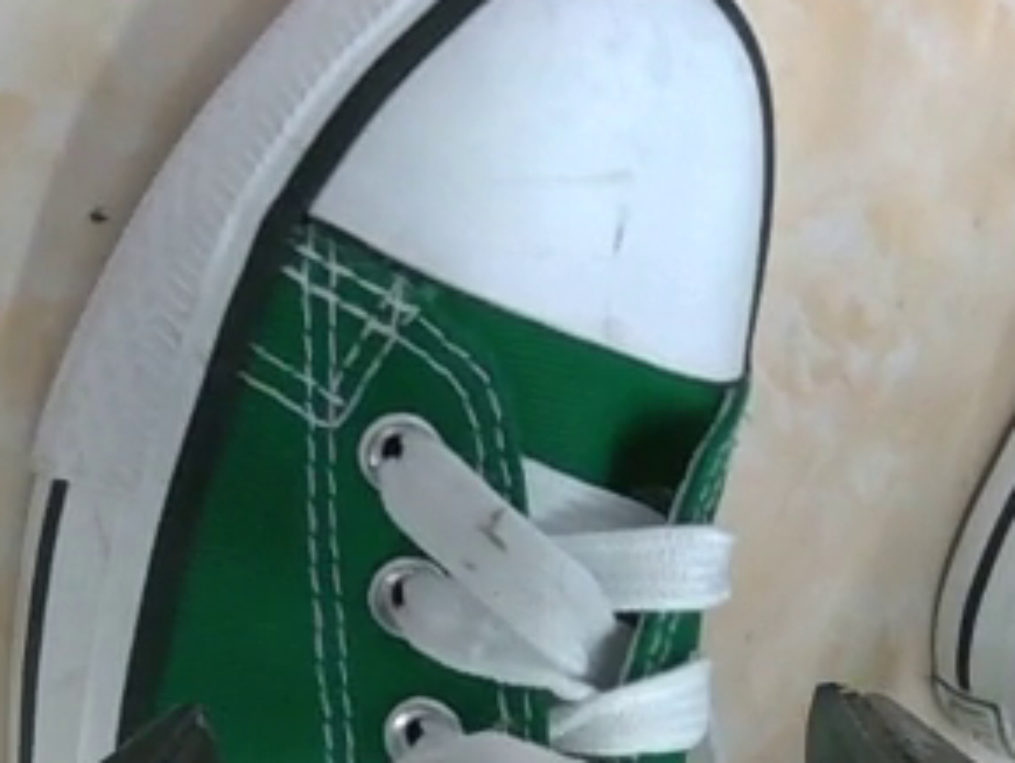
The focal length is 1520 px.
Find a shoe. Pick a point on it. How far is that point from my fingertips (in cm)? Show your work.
Where the fingertips would meet: pixel (532, 733), depth ≈ 14.9 cm
Shoe: pixel (379, 551), depth ≈ 17.6 cm
Forward = object depth − fingertip depth = 17.6 − 14.9 = 2.7 cm
Right of the fingertips ≈ -1.8 cm
Down from the fingertips ≈ -1.8 cm
Distance = √(forward² + right² + down²) = √(2.7² + (-1.8)² + (-1.8)²) = 3.7 cm
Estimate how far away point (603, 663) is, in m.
0.18
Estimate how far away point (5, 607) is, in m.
0.19
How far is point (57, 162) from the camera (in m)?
0.18
